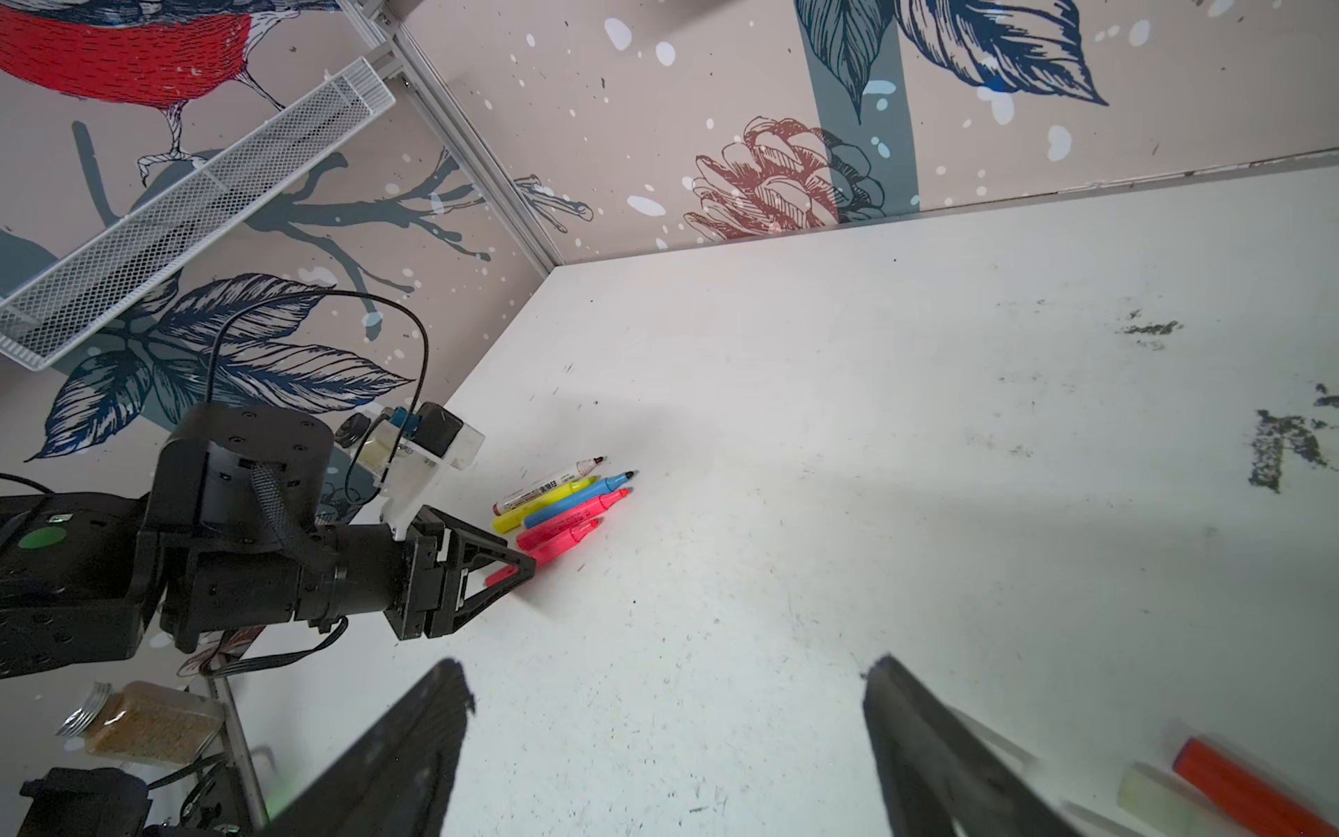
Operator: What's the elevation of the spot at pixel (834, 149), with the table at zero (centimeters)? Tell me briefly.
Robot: Relative to the table, the height of the spot at pixel (834, 149) is 5.9 cm.
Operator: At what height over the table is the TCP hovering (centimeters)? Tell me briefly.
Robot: To bring its tips level with the table, the hand must descend 21.2 cm.
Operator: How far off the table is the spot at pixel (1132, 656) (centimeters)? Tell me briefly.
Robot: The spot at pixel (1132, 656) is 0.0 cm above the table.
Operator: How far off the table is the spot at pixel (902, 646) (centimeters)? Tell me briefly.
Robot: Measured up from the table, the spot at pixel (902, 646) is at 0.0 cm.
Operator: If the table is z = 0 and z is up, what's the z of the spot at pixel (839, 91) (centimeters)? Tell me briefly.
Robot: Relative to the table, the height of the spot at pixel (839, 91) is 10.9 cm.
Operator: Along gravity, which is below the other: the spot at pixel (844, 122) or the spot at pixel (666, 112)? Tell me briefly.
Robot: The one that's lower is the spot at pixel (844, 122).
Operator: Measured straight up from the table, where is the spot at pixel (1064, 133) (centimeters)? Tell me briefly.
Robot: The spot at pixel (1064, 133) is 2.9 cm above the table.
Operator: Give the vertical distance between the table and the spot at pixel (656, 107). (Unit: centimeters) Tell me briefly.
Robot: The spot at pixel (656, 107) is 15.5 cm above the table.
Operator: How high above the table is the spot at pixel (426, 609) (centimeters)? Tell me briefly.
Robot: The spot at pixel (426, 609) is 9.6 cm above the table.
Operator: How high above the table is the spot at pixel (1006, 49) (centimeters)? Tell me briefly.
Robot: Measured up from the table, the spot at pixel (1006, 49) is at 10.1 cm.
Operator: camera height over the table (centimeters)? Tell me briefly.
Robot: The camera is 30.3 cm above the table.
